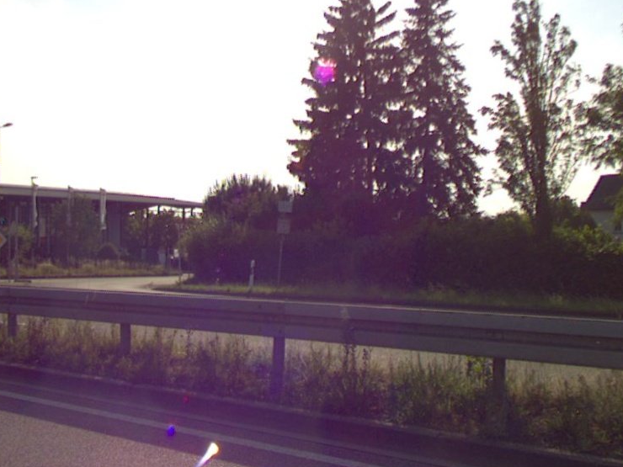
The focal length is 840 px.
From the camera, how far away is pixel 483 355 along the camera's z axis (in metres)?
6.15

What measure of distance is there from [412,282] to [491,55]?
870 centimetres

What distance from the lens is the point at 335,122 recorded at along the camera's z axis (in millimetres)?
44445

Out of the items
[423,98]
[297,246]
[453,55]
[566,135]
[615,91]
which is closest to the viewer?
[566,135]

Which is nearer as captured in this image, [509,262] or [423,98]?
[509,262]

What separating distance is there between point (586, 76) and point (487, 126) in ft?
12.4

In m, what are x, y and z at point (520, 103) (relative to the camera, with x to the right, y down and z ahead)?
(7.57, -4.65, 31.78)

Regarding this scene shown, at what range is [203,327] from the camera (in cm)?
760

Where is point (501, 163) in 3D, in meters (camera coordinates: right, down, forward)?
(6.56, -2.38, 30.34)

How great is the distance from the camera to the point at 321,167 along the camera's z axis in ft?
147

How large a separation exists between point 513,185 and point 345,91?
15785 mm

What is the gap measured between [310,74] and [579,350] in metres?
40.3

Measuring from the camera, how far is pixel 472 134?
47031 millimetres

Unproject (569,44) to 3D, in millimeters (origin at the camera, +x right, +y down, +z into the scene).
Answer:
(9456, -6824, 32325)

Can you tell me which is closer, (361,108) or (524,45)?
(524,45)

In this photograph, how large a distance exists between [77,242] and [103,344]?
7097 centimetres

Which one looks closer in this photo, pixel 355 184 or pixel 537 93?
pixel 537 93

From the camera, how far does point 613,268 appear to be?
93.9ft

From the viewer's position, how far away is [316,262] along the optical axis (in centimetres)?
3591

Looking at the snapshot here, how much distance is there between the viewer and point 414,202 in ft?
144

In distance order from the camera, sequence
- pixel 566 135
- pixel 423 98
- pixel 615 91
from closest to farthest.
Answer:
pixel 566 135 → pixel 615 91 → pixel 423 98

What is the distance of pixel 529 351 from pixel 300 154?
39.4 metres

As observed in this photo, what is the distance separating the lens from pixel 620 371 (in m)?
6.06
